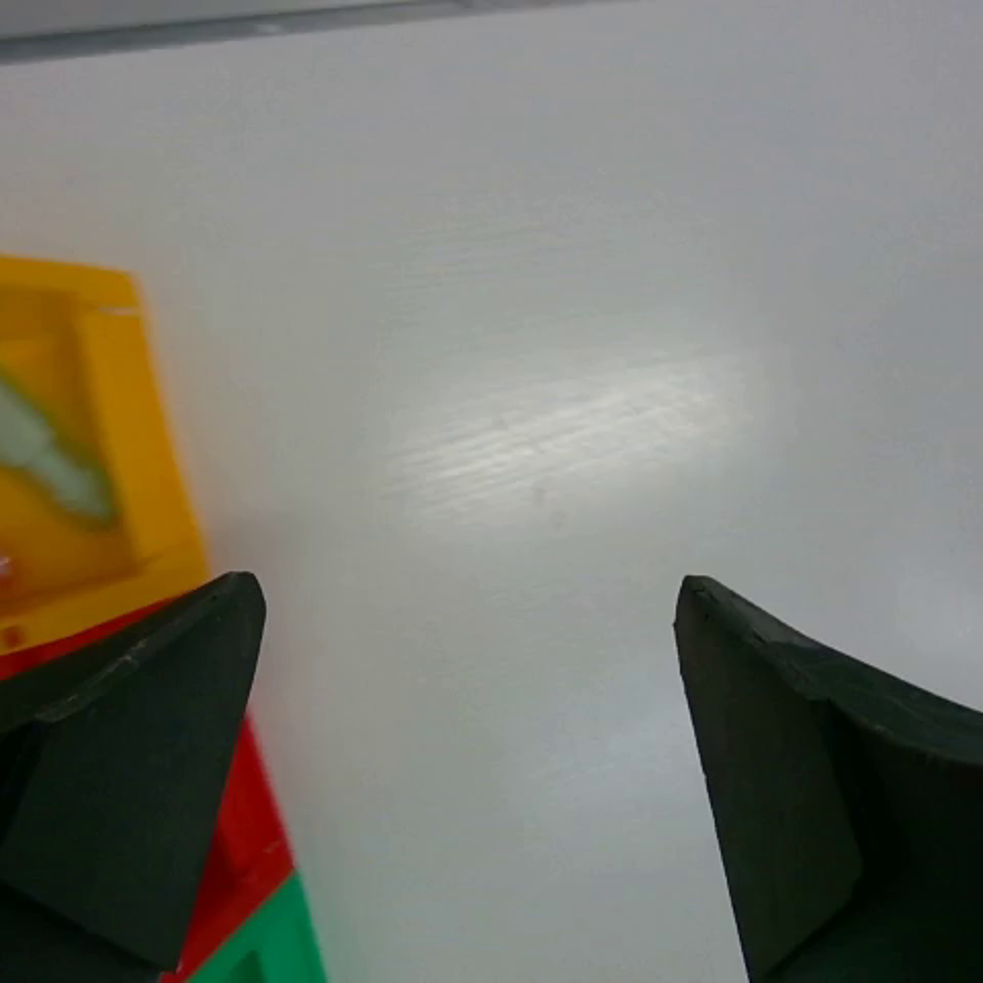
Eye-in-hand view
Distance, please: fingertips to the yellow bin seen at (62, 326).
231 mm.
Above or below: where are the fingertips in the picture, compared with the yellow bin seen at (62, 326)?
Below.
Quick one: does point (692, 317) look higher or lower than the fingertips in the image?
Higher.
